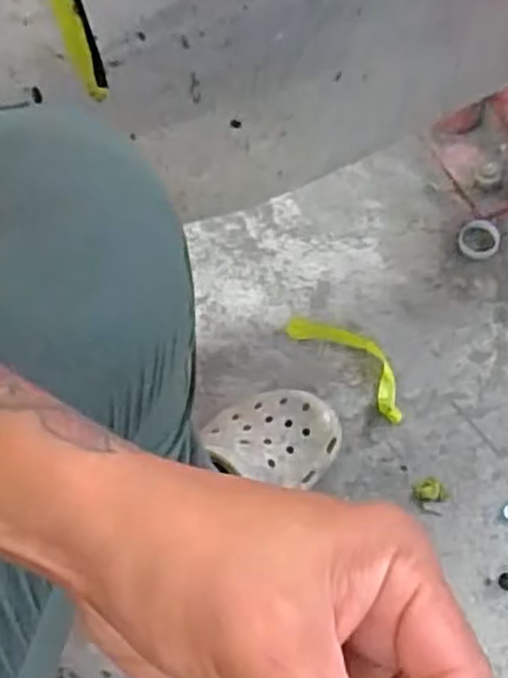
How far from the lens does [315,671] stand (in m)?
0.170

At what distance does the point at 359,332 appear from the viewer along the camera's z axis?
2.681ft

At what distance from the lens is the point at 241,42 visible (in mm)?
555

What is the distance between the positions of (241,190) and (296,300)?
0.615ft

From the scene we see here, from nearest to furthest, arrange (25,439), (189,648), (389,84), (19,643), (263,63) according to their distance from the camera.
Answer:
(189,648) → (25,439) → (19,643) → (263,63) → (389,84)

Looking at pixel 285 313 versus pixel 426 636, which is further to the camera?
pixel 285 313

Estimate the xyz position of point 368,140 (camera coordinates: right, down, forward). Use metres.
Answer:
(0.099, -0.165, 0.688)

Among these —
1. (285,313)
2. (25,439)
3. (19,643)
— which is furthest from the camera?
(285,313)

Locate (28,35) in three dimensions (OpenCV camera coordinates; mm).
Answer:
(-134, -179, 519)

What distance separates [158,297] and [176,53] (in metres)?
0.257

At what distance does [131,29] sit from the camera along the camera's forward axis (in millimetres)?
524

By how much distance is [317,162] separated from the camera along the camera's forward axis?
68.6 cm

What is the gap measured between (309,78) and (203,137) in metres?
0.090

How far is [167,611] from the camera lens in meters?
0.182

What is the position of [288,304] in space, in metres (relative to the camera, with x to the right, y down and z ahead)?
(0.038, -0.034, 0.839)

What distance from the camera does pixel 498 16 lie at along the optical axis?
0.704 meters

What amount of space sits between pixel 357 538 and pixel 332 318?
636mm

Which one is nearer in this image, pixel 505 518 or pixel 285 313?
pixel 505 518

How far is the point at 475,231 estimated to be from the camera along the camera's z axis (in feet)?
2.832

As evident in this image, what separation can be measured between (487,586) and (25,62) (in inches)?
21.57

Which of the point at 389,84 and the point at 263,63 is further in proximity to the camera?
the point at 389,84

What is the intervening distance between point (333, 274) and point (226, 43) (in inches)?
13.52

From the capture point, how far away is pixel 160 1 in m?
0.512
